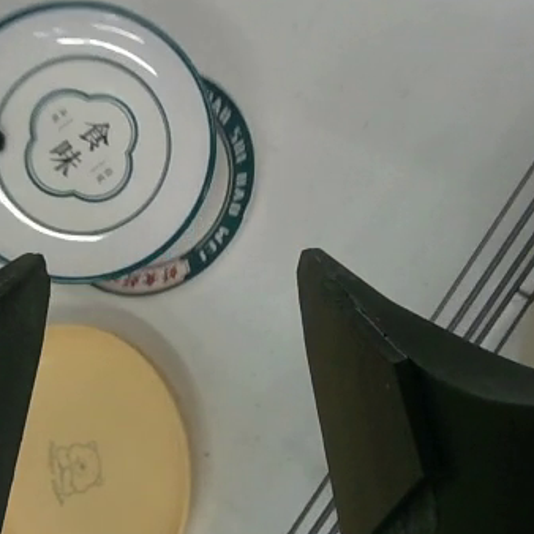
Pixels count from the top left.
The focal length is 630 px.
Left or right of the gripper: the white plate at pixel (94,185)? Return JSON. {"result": "left"}
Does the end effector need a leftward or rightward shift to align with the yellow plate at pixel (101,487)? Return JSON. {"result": "left"}
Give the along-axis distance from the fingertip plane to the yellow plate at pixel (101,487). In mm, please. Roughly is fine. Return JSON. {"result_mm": 34}
